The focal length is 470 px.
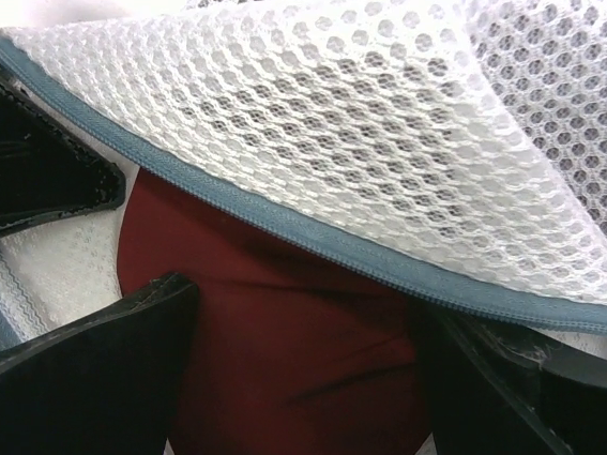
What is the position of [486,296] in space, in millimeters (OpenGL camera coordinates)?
(39, -15, -99)

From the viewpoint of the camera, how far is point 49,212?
14.6 cm

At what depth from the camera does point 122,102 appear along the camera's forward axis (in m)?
0.106

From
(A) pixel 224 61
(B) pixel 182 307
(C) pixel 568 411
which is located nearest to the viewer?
(C) pixel 568 411

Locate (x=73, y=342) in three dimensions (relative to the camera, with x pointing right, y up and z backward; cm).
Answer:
(-4.4, -2.2, -8.8)

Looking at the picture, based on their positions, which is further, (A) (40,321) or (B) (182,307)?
(A) (40,321)

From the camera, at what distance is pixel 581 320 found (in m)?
0.094

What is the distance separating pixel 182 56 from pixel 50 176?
7.1 centimetres

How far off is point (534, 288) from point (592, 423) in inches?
1.83

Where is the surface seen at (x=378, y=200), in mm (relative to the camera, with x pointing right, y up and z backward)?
(16, 6, -100)

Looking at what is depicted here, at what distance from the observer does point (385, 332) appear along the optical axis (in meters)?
0.136

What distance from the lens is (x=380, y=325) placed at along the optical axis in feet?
0.448

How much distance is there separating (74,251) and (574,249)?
171 millimetres

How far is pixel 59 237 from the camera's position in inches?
7.25

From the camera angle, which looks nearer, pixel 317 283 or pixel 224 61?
pixel 224 61

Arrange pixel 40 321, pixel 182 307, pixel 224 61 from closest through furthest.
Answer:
1. pixel 224 61
2. pixel 182 307
3. pixel 40 321

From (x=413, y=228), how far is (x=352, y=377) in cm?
5.8

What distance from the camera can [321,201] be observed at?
0.341ft

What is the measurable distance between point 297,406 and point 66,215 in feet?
0.313

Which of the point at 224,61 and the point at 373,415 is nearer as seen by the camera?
the point at 224,61

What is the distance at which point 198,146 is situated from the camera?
0.103 meters

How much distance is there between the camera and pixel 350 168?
9.9 cm

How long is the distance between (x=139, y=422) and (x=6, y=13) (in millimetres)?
187
